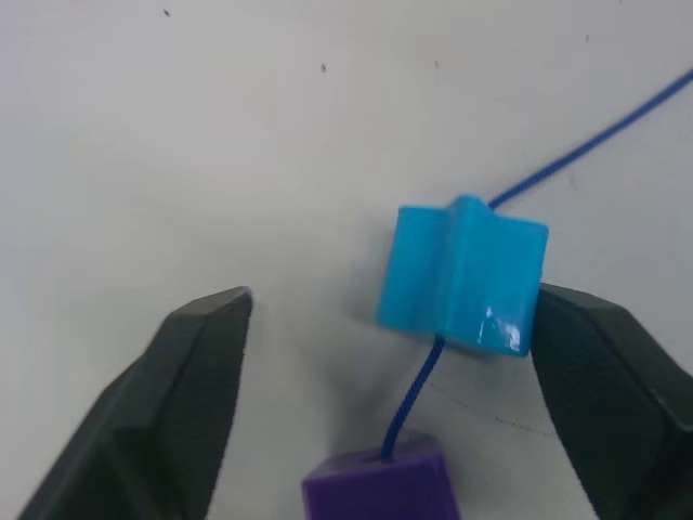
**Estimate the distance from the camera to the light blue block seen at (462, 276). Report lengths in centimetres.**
8.5 cm

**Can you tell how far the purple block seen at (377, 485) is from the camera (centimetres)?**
8.2 cm

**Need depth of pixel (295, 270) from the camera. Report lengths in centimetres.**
11.4 cm

